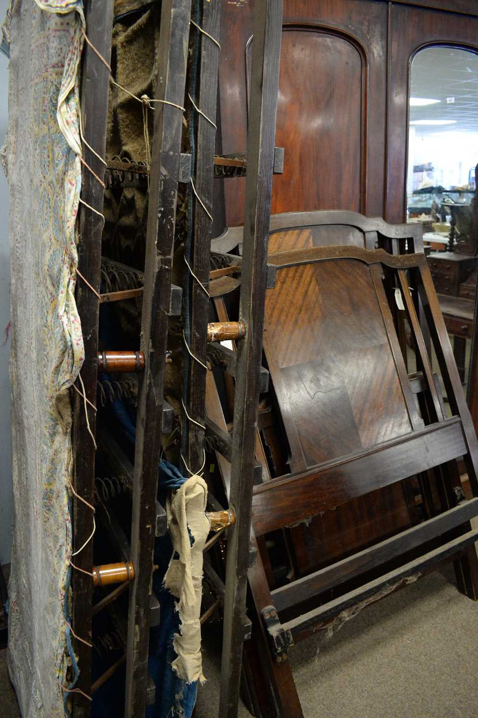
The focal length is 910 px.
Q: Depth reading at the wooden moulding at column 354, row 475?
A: About 3.21 meters
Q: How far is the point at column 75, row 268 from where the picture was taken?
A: About 1.94 meters
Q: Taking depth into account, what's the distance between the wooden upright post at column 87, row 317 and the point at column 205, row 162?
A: About 0.50 meters
